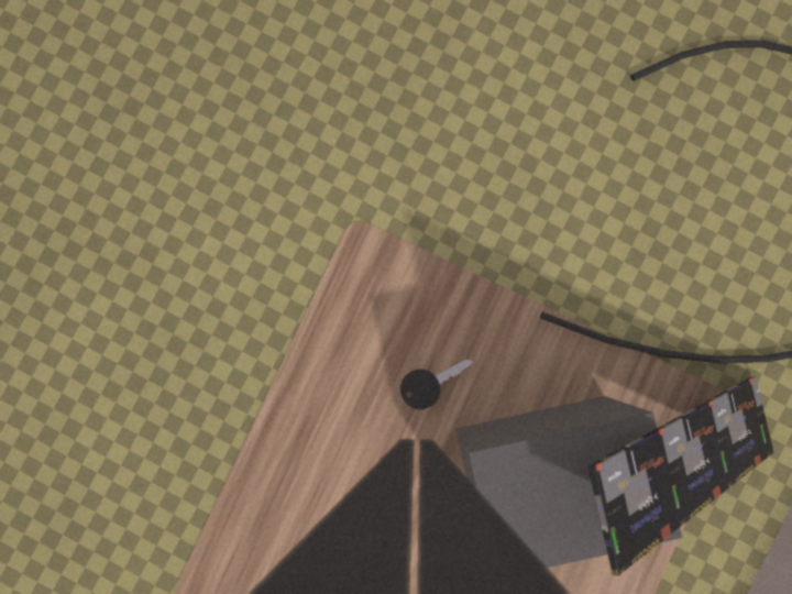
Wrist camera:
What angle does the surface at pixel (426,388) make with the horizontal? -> ~0°
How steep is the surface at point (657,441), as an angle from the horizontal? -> ~42°
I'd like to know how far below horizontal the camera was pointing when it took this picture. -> ~88°
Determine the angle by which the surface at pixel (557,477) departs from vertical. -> ~90°
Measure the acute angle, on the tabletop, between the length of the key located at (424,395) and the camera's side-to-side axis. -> ~47°
